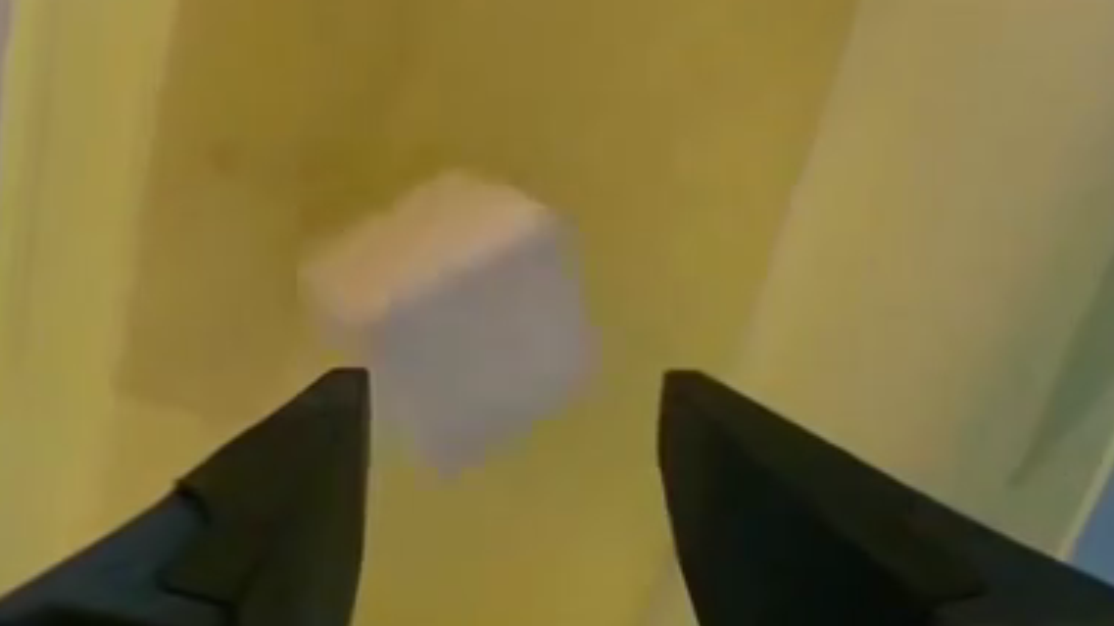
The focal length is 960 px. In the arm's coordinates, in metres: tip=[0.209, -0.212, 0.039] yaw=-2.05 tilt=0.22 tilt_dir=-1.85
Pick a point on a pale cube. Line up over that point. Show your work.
Pale cube: at (457, 315)
Where the gripper would land: (485, 347)
Offset right in the picture ≈ -0.004 m
Offset up in the picture ≈ 0.005 m
Picture right, in the arm's axes = (cos(yaw), sin(yaw)) = (cos(-2.05), sin(-2.05)) = (-0.461, -0.887)
Picture up, in the arm's axes = (-sin(yaw), cos(yaw)) = (0.887, -0.461)
Move = offset right * picture right + offset up * picture up = -0.004 * (-0.461, -0.887) + 0.005 * (0.887, -0.461) = (0.006, 0.001) m
New position = tip + move = (0.209, -0.212) + (0.006, 0.001) = (0.215, -0.211) m
Distance to move = sqrt(0.006^2 + 0.001^2) = 0.006 m
Lined up already (within 0.02 m)? 0.006 < 0.02, so yes
